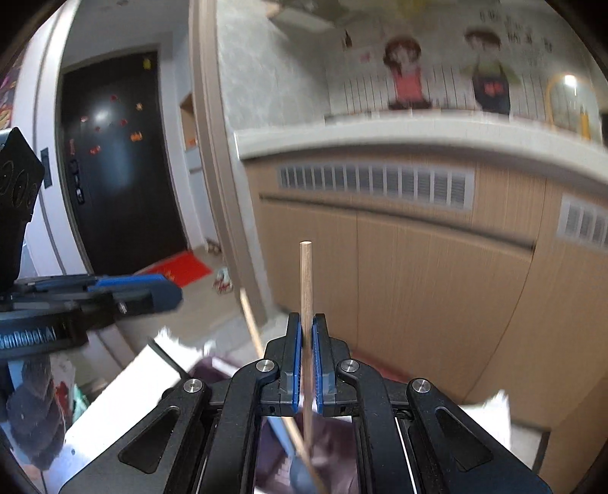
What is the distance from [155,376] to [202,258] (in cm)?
186.4

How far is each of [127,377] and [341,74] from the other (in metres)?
1.456

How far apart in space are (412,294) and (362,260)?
0.169 m

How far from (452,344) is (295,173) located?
0.676 m

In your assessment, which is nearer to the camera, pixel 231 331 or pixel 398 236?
pixel 398 236

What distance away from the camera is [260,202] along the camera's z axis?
35.41 inches

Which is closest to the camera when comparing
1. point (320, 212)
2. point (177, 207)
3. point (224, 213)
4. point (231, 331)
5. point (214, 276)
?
point (320, 212)

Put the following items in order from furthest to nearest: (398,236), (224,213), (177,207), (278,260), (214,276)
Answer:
(177,207) > (214,276) > (278,260) > (224,213) > (398,236)

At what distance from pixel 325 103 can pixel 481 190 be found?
1044 mm

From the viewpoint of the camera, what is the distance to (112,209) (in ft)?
5.225

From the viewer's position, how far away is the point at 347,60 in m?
0.885

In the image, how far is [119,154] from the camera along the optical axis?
1.477 meters

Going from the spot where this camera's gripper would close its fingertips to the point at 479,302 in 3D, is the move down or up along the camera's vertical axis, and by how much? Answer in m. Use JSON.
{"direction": "down", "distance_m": 0.065}

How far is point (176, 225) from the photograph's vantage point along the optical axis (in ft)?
6.785

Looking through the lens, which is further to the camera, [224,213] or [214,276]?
[214,276]

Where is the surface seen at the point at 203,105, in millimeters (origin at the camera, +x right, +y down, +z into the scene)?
(-387, -581, 692)

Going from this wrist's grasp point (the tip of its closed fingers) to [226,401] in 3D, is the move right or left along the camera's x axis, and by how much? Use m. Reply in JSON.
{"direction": "left", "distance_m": 0.027}

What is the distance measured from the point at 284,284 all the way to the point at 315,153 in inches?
23.12

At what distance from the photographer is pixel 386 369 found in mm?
751

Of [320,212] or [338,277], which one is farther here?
[338,277]

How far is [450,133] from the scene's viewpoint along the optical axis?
0.319m

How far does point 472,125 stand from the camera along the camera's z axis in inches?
11.01

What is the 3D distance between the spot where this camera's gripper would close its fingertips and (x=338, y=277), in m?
0.624

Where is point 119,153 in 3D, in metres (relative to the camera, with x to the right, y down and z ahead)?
(-1.695, -0.951, 1.481)

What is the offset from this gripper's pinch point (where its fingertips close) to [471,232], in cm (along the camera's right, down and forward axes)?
(33.7, -8.8, 25.8)

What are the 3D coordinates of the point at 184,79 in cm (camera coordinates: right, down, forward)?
(-99.9, -147.8, 132.1)

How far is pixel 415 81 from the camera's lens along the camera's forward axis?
729 mm
